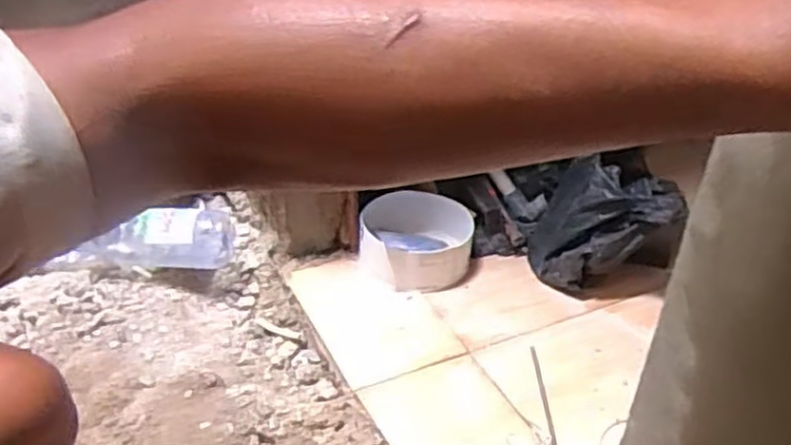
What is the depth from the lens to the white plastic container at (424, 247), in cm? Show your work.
Edge pixels: (359, 241), (472, 241)
True size parallel to the image plane ≈ 18.0 cm
Size in pixels = 472 - 359 = 113 px
Focal length ≈ 720 px
Distance from the camera = focal length · true size / size in pixels = 720 · 18.0 / 113 = 114.7 cm
